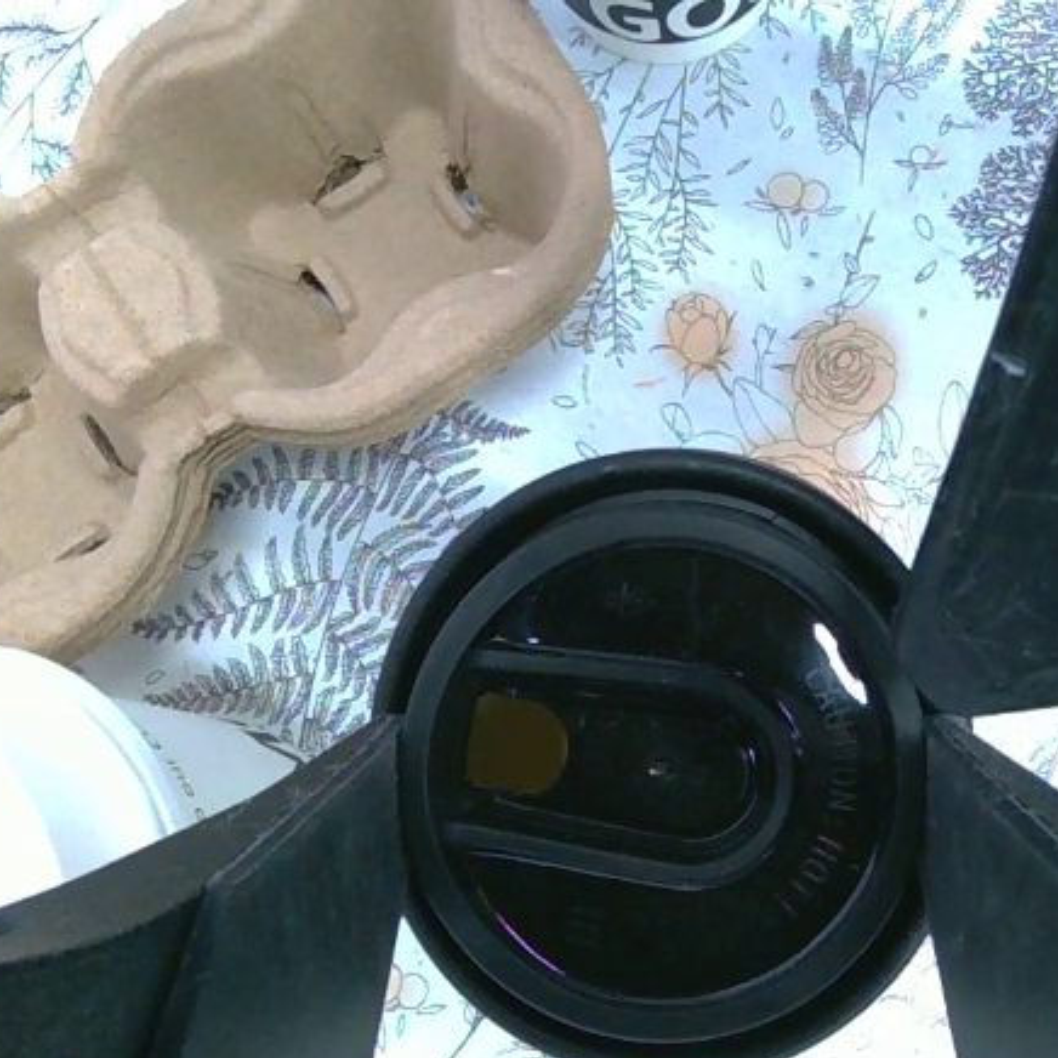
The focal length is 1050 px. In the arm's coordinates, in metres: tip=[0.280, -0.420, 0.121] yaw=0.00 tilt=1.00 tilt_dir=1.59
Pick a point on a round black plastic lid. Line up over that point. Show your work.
Round black plastic lid: pixel (649, 692)
Spot straight below the gripper: (671, 724)
Error right in the picture ≈ -0.003 m
Error up in the picture ≈ 0.004 m
Picture right, in the arm's axes = (cos(yaw), sin(yaw)) = (cos(0.00), sin(0.00)) = (1.000, 0.000)
Picture up, in the arm's axes = (-sin(yaw), cos(yaw)) = (0.000, 1.000)
Move = error right × picture right + error up × picture up = -0.003 × (1.000, 0.000) + 0.004 × (0.000, 1.000) = (-0.003, 0.004) m
Goal = tip + move = (0.280, -0.420) + (-0.003, 0.004) = (0.277, -0.416) m
Distance to move = √((-0.003)² + 0.004²) = 0.005 m
Lined up to begin with (within 0.02 m)? 0.005 < 0.02, so yes
